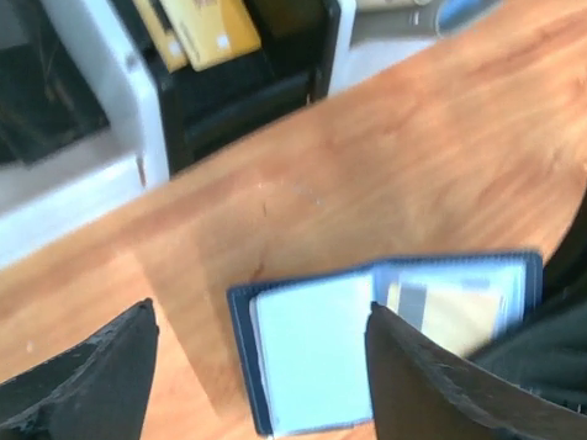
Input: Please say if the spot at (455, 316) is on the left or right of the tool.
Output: right
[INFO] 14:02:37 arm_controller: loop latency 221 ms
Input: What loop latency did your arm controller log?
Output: 221 ms
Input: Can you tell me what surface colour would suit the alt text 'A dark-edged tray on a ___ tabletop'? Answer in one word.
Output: Brown
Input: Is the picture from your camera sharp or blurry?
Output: It is quite blurry, with soft edges throughout.
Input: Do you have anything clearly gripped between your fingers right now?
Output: No, the dark fingers are apart and nothing is clearly gripped between them.
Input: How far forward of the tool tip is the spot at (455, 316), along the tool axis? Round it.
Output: 6 cm
